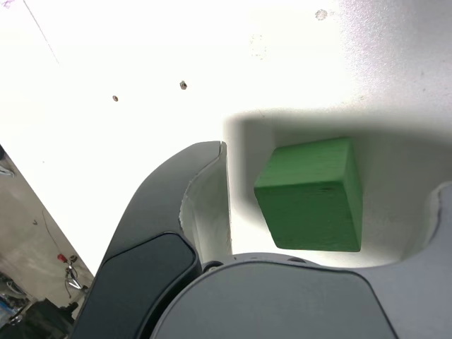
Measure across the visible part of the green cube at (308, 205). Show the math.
Physical span ≈ 5.4 cm
Edge pixels: (308, 143), (308, 249)
Span in pixels = 249 - 143 = 106 px
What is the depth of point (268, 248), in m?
0.21
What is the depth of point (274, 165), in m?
0.14
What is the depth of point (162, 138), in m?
0.19
